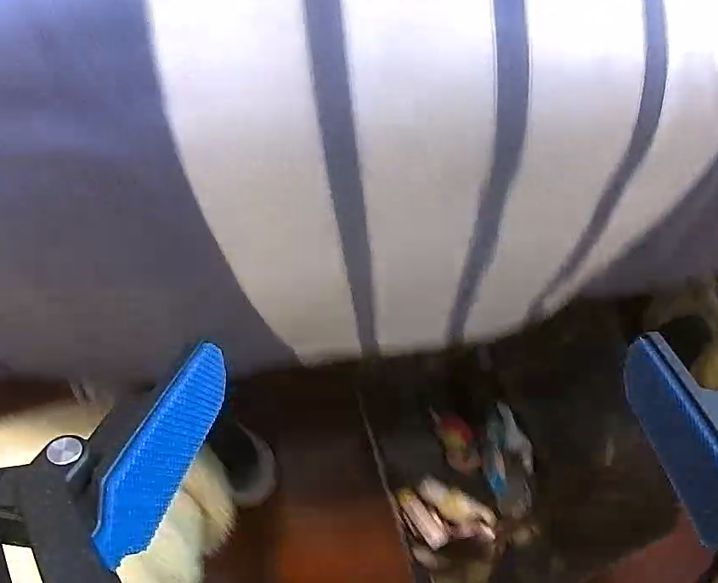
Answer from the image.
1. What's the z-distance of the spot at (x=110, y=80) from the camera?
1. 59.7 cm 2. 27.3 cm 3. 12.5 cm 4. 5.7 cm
3
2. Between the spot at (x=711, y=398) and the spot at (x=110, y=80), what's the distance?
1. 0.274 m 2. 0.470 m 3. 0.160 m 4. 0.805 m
3
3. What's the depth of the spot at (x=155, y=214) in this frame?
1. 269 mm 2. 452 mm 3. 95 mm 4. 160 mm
4
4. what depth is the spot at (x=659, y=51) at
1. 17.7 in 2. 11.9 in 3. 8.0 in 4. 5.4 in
4
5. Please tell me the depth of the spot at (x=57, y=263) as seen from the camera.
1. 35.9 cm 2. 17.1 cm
2
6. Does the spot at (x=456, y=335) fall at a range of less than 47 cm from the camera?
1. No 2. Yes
2
